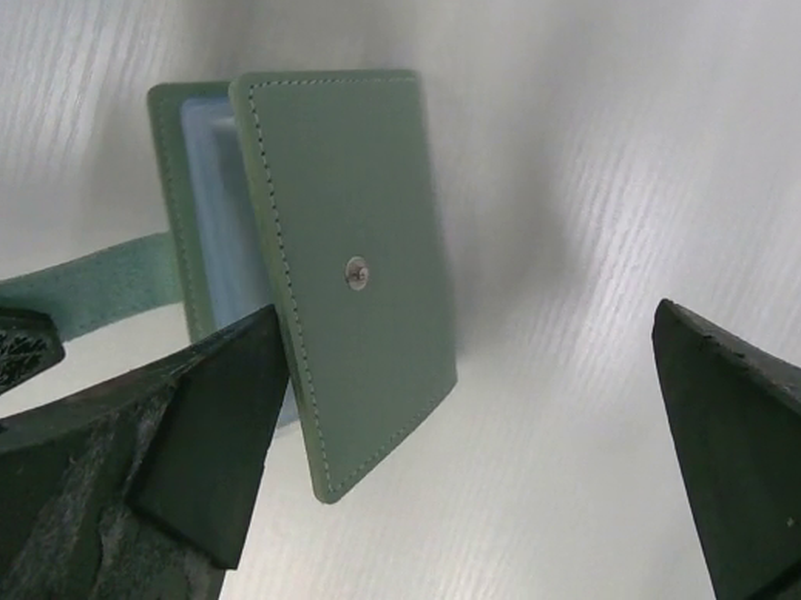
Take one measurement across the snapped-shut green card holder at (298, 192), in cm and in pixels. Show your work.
Actual size: about 9.7 cm
Edges: (281, 73), (344, 493)
Size in the image = sqrt((344 - 281)^2 + (493 - 73)^2) = 425 px
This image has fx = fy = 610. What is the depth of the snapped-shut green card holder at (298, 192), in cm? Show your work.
Distance = focal length * actual size / size in the image = 610 * 9.7 / 425 = 13.9 cm
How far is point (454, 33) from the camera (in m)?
0.196
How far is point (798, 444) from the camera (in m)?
0.083
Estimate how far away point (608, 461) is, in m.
0.226
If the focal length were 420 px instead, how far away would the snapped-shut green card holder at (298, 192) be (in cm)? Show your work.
Distance = focal length * actual size / size in the image = 420 * 9.7 / 425 = 9.6 cm
